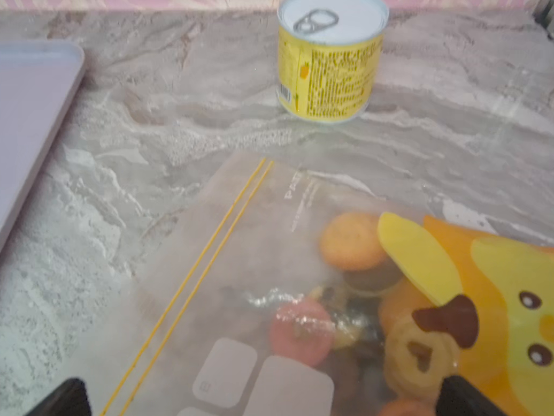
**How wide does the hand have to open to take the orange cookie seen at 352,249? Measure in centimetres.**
3.2 centimetres.

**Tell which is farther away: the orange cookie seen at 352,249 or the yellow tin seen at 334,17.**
The yellow tin.

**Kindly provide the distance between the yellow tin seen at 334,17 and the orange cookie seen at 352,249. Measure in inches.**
5.8 inches.

